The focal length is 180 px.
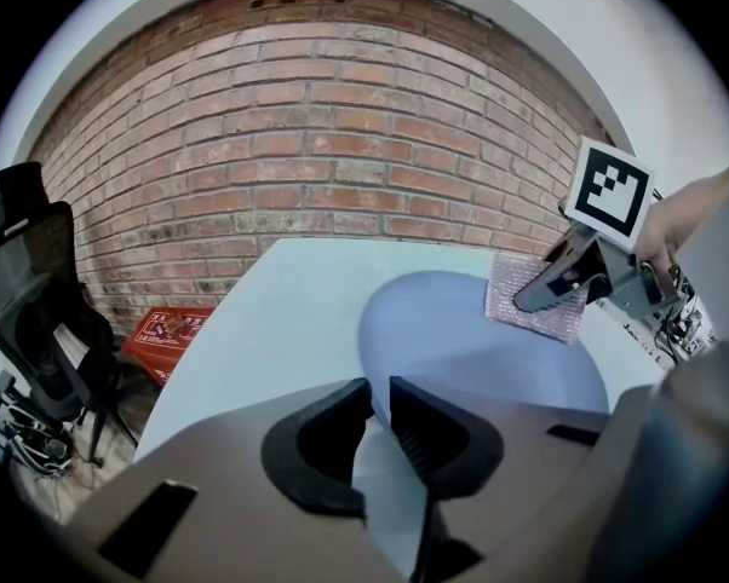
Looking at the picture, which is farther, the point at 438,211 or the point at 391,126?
the point at 438,211

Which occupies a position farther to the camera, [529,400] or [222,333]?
[222,333]

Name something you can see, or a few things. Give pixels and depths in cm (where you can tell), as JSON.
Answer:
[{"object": "black office chair", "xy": [33, 322]}, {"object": "scrubber", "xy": [537, 299], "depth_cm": 15.1}, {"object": "plate", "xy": [470, 347], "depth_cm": 14.9}]

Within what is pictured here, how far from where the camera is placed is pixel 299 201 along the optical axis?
380 mm

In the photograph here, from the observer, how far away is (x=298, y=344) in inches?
6.21

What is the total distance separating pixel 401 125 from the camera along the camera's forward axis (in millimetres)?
312

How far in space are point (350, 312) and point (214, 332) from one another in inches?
5.69

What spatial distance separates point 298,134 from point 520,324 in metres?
0.51

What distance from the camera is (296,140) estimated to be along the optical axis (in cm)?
30.9

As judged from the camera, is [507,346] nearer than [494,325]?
Yes

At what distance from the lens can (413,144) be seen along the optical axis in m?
0.34

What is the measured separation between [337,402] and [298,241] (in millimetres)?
387

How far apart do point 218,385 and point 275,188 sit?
1.310 feet

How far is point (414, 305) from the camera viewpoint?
0.20 meters

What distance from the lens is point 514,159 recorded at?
35.6 centimetres

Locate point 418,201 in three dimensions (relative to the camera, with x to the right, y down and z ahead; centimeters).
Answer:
(13.1, -22.4, 41.1)

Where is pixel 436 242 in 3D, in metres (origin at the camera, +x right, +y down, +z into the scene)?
(0.200, -0.138, 0.476)

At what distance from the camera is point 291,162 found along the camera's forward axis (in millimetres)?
333
